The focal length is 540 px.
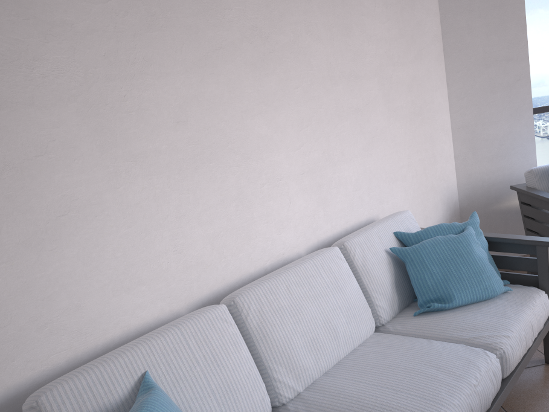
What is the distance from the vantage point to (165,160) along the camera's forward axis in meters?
1.79

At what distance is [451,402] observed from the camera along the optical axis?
5.27ft

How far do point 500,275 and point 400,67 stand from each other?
131 cm

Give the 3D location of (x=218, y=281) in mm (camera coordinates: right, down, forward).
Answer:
(-205, 275, 1958)

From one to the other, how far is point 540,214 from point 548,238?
924 mm

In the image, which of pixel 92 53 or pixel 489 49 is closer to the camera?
pixel 92 53

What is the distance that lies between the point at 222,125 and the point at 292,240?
1.97 feet

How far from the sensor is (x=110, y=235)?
1.63m

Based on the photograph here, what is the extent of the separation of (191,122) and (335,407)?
3.48 feet

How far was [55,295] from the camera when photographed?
1495 millimetres

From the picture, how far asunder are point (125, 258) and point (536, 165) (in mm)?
3091

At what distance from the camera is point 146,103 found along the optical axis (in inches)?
68.4

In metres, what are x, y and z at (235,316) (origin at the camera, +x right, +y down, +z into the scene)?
(-0.13, 0.36, 1.77)

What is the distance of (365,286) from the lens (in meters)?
2.25

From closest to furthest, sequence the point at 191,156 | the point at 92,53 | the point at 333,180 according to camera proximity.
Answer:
the point at 92,53 → the point at 191,156 → the point at 333,180

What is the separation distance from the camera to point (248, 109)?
6.89 feet

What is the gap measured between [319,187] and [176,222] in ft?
2.73

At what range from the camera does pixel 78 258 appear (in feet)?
5.08

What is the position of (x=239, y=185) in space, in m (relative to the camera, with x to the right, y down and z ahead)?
(-0.13, -0.08, 2.05)

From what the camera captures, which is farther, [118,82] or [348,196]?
[348,196]

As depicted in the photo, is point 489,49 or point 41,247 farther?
point 489,49

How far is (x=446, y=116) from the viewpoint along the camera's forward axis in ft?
11.6

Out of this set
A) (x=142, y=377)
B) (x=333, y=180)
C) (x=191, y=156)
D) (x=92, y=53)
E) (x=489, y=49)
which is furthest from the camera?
(x=489, y=49)
